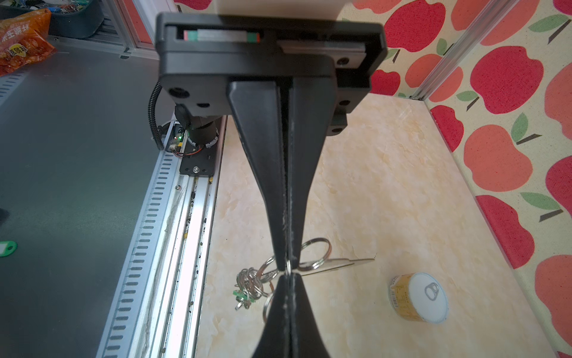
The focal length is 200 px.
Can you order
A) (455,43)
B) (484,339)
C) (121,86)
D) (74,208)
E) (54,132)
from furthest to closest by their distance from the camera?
(455,43) > (121,86) > (54,132) > (484,339) > (74,208)

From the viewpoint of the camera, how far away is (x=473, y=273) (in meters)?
0.462

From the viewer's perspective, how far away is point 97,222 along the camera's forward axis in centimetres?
36.2

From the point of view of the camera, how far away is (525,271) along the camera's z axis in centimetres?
49.3

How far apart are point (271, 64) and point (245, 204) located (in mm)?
380

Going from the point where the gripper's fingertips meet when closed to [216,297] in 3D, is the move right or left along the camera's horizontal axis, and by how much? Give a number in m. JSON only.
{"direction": "left", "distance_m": 0.124}

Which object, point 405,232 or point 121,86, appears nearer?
point 405,232

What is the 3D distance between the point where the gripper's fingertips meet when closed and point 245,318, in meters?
0.313

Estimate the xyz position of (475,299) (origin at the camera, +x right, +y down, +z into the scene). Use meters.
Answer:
(0.403, 0.262, 0.433)

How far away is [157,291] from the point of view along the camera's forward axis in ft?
1.092

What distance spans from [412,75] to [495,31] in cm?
22.3

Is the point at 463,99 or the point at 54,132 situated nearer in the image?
the point at 54,132

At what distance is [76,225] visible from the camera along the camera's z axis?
0.354 m

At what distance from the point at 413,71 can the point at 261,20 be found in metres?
0.851

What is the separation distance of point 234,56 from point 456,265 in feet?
2.015

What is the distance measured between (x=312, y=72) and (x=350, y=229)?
0.425 m

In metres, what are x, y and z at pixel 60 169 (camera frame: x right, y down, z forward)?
(-0.449, -0.001, 0.392)

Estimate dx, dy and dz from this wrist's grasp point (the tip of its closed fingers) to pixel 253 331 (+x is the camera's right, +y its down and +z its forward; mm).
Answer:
(-57, 199, 238)

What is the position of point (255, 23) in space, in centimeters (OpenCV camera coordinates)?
(-1.4, -5.6, 8.2)

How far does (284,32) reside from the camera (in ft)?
0.277

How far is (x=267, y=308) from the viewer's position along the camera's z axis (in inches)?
13.79

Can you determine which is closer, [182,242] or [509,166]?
[182,242]

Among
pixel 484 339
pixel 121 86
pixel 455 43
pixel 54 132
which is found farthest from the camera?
pixel 455 43

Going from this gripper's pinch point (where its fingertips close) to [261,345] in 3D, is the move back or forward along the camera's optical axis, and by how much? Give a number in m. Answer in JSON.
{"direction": "back", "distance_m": 0.036}

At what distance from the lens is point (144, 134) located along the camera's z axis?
466 mm

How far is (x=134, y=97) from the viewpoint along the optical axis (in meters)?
0.510

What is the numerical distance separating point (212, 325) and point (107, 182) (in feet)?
1.074
